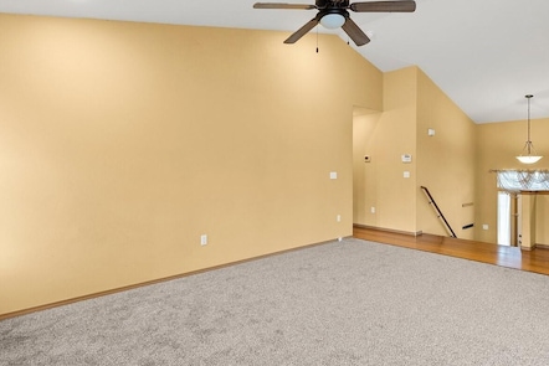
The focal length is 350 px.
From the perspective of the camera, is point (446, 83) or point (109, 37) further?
point (446, 83)

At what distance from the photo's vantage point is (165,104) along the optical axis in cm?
396

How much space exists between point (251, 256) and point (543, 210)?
14.3 feet

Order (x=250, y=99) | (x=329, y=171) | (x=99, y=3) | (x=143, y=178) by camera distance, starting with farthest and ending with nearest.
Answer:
(x=329, y=171) → (x=250, y=99) → (x=143, y=178) → (x=99, y=3)

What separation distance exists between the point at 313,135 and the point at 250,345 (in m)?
3.34

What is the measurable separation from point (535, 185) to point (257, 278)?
704cm

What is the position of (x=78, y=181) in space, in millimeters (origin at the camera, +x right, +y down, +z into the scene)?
(-1861, -22, 3549)

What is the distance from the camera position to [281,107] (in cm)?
489

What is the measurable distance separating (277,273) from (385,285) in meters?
1.23

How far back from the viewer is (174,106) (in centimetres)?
402

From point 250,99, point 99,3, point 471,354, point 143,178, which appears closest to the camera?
point 471,354

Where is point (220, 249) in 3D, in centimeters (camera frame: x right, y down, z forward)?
(-64, 81, 442)

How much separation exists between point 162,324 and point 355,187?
4.95 meters

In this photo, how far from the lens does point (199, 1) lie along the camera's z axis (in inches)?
133

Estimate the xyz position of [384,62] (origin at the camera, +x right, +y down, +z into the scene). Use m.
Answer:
(1.97, -2.15, 6.00)

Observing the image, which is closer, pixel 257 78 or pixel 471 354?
pixel 471 354

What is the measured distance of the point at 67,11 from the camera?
10.8ft

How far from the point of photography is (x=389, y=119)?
20.7ft

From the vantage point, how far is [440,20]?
14.8 feet

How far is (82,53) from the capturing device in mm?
3493

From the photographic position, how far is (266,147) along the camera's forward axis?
4.76 meters

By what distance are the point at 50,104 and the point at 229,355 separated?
2.73 meters

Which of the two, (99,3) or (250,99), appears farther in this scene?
(250,99)
